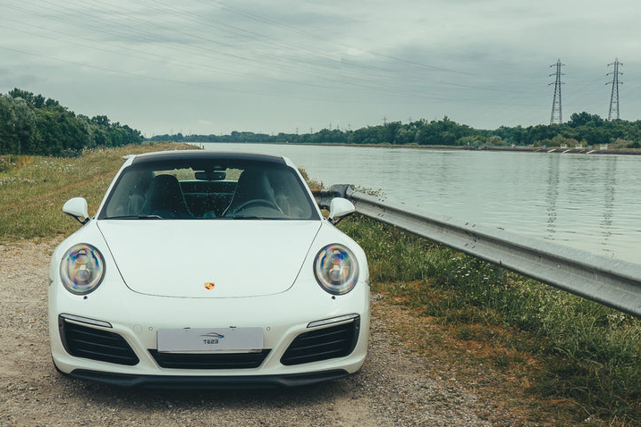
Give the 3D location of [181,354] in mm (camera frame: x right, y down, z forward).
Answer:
(-742, 751, 3627)

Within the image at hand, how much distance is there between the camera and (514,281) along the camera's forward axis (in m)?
7.39

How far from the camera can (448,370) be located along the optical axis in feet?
15.7

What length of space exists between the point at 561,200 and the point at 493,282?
71.0ft

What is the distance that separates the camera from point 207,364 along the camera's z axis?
3694mm

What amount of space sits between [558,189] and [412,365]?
30.0 metres

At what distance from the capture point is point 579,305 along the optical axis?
6.46 m

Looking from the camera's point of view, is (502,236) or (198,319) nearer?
(198,319)

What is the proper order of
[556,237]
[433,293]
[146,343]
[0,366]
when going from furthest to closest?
[556,237], [433,293], [0,366], [146,343]

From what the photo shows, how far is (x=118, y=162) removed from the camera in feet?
108

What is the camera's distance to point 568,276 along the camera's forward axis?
5.14 meters

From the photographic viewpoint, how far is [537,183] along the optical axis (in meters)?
37.6

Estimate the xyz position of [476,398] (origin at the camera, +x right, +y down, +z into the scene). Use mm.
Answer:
(903, 1096, 4228)

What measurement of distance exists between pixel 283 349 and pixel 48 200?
13569 millimetres

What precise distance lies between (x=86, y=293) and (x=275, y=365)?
1.14 m

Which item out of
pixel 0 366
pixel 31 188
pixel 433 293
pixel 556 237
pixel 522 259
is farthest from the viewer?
pixel 31 188

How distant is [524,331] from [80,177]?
2177 cm

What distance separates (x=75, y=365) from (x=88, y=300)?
1.24ft

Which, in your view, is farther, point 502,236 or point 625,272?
point 502,236

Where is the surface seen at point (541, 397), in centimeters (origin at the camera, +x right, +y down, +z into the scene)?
(127, 108, 426)

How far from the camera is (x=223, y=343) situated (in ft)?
12.0

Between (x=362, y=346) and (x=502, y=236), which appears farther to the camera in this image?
(x=502, y=236)

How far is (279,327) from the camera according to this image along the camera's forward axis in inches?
148
